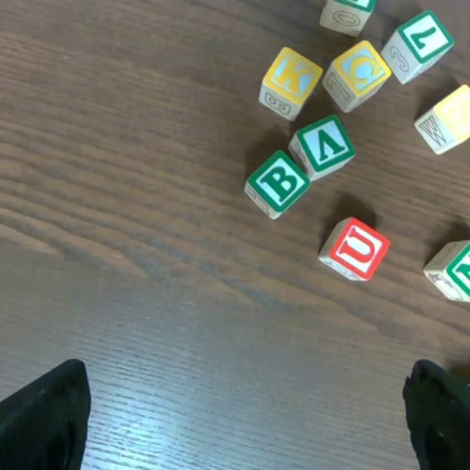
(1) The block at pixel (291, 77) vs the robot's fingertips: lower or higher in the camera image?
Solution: In the camera image, the block at pixel (291, 77) appears higher than the robot's fingertips.
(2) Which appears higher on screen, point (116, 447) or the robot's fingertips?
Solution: In the frame, the robot's fingertips appear higher than point (116, 447).
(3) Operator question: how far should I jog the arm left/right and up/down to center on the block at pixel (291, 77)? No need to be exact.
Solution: 30mm right and 43mm up to line up with the block at pixel (291, 77).
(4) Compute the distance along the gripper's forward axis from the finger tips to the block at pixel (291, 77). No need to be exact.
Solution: Estimated 219mm.
